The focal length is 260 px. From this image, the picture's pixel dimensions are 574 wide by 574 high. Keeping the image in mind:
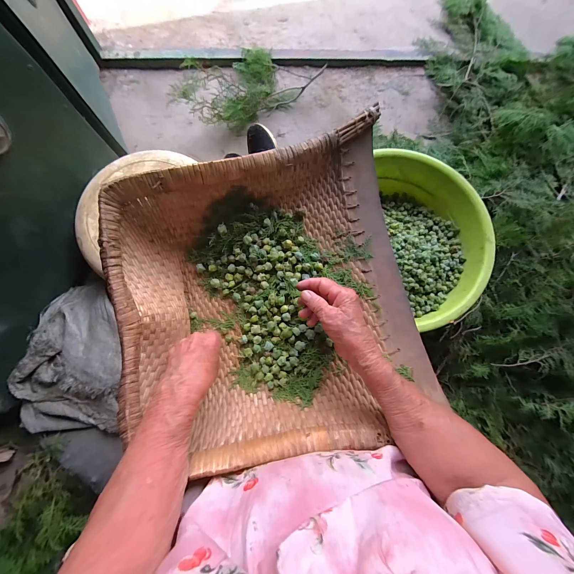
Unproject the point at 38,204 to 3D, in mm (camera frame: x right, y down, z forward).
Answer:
(-555, -184, 572)

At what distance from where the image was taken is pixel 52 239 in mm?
627

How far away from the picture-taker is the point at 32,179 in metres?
0.542

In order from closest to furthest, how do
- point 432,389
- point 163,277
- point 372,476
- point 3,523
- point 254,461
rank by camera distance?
point 372,476 → point 254,461 → point 432,389 → point 163,277 → point 3,523

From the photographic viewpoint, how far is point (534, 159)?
2.433 feet

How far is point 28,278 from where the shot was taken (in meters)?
0.596

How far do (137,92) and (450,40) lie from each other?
1.078 m

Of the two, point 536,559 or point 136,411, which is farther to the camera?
point 136,411

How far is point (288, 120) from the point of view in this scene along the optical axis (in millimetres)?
870

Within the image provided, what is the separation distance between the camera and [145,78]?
0.868 meters

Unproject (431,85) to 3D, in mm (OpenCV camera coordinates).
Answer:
(484, -678, 859)

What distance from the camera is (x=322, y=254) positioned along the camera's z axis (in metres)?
0.445

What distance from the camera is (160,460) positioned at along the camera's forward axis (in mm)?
246

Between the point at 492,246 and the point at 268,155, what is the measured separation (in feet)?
1.877

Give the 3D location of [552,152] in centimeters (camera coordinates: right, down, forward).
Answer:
(76.9, -39.0, 74.0)

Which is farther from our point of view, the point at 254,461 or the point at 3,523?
the point at 3,523

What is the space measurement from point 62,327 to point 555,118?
4.943 ft

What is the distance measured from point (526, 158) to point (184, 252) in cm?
95.3

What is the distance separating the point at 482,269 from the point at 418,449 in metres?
0.500

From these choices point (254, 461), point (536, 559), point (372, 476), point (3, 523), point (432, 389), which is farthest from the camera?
point (3, 523)

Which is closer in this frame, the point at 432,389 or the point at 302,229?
the point at 432,389

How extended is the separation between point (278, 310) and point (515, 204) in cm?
72.2

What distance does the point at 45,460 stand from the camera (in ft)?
1.884
